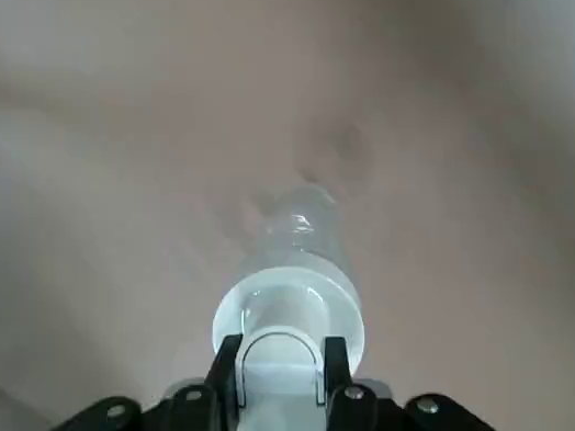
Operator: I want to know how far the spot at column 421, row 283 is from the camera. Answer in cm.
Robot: 44.7 centimetres
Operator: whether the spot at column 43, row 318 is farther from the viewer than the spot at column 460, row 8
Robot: Yes
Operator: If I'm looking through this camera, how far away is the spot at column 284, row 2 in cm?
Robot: 41.8 centimetres
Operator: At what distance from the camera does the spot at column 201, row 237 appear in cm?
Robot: 46.5 centimetres
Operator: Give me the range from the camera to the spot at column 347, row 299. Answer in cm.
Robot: 17.1 centimetres
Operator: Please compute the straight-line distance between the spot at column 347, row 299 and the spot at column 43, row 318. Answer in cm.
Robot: 45.5 centimetres
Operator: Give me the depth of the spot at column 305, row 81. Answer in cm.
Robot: 42.8 centimetres
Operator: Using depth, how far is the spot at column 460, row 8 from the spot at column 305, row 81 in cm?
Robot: 16.8 centimetres
